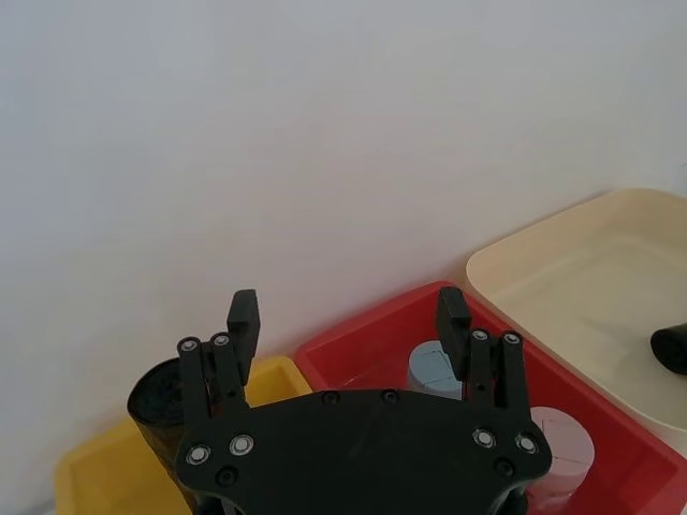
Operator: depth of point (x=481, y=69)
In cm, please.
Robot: Roughly 36.1 cm from the viewpoint.
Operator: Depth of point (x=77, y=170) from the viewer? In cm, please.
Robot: It's roughly 23.6 cm from the lens.
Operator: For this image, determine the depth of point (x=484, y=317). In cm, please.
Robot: Roughly 40.0 cm.
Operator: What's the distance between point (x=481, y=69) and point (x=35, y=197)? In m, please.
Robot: ~0.342 m
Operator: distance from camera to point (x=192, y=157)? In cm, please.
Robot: Estimated at 26.7 cm.
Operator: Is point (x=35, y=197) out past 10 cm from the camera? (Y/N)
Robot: Y
